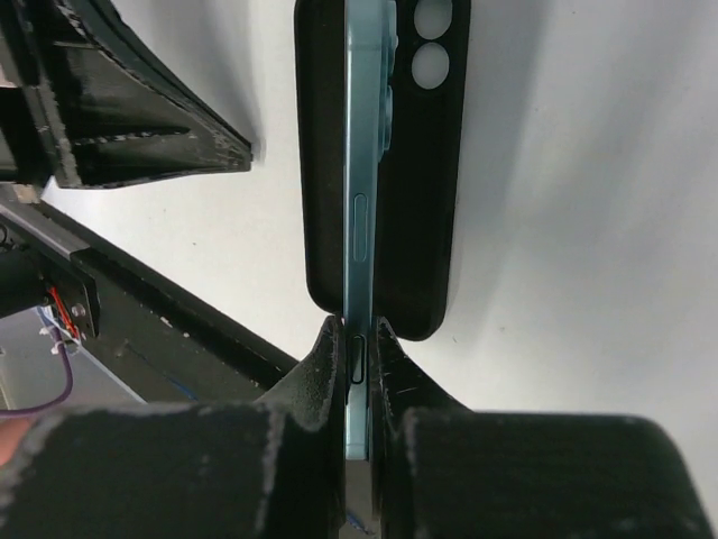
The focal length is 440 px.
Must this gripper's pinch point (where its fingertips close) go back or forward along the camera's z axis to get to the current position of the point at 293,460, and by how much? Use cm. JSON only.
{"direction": "back", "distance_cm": 11.2}

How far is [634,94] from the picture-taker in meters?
0.137

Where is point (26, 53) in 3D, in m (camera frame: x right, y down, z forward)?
(-0.122, -0.079, 0.158)

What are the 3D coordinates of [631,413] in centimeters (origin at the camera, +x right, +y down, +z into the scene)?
(10.5, 5.5, 17.1)

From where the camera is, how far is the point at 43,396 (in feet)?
2.182

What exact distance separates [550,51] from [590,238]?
0.217ft

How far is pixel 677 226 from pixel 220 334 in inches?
11.41

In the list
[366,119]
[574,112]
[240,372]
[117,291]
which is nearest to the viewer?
[366,119]

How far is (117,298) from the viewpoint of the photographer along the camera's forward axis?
39.3cm

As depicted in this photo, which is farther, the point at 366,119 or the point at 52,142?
the point at 52,142

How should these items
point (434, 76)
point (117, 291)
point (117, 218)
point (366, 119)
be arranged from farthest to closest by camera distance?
point (117, 291) > point (117, 218) > point (434, 76) > point (366, 119)

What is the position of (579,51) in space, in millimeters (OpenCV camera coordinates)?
(70, -72, 141)

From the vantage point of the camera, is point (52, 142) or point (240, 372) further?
point (240, 372)

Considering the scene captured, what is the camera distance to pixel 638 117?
13.8 centimetres

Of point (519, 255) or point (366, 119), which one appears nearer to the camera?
point (366, 119)

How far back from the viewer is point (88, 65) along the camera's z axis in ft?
0.580

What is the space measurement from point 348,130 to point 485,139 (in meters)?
0.085

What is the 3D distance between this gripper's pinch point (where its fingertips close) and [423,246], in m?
0.059

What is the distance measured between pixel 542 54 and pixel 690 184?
63 millimetres

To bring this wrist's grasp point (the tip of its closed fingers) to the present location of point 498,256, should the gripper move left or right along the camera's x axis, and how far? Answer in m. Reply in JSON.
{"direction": "right", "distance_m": 0.056}

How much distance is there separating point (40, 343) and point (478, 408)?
0.609m

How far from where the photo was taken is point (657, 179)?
14.0cm

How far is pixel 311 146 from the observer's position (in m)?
0.208

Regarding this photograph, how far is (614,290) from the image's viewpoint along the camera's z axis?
15.9cm

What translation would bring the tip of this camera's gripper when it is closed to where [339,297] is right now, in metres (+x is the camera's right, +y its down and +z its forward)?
(-0.012, -0.004, 0.083)

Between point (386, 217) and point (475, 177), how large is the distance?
0.044 metres

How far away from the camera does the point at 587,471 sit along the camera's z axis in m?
0.032
